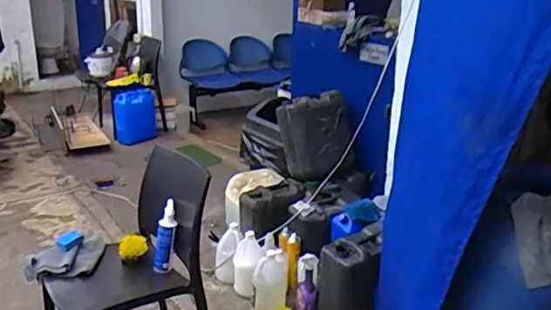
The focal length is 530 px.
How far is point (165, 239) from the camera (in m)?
1.835
